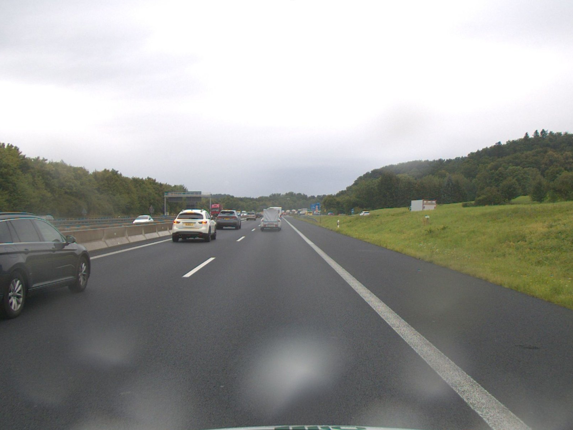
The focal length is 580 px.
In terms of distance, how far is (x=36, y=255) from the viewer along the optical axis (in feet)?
29.1

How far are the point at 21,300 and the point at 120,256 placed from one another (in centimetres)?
1107

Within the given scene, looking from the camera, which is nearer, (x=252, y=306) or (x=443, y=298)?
(x=252, y=306)

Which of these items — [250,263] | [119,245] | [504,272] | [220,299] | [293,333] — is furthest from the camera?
[119,245]

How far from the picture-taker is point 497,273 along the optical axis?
14172 mm

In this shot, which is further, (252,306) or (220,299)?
(220,299)

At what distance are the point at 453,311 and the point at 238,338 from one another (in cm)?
382

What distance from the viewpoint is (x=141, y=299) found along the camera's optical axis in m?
10.2

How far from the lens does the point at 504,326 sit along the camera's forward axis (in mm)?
7992

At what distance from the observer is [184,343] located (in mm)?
6759

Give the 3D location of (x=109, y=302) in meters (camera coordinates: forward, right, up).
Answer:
(9.67, -2.95, -1.39)

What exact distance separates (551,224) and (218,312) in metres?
19.1

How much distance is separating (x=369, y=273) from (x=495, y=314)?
19.6ft

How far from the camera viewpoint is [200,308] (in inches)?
364

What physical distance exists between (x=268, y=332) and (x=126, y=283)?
562 cm

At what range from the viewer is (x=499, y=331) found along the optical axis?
7.62 meters

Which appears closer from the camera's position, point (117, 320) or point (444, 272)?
point (117, 320)

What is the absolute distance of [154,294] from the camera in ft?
35.1

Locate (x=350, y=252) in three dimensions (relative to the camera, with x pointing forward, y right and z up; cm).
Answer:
(2274, 253, -139)

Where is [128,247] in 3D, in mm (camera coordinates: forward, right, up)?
(24682, -6745, -1304)

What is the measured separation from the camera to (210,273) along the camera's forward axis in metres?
14.3

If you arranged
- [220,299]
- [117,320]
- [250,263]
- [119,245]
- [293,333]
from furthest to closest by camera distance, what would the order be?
[119,245]
[250,263]
[220,299]
[117,320]
[293,333]

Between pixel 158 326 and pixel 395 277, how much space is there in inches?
296
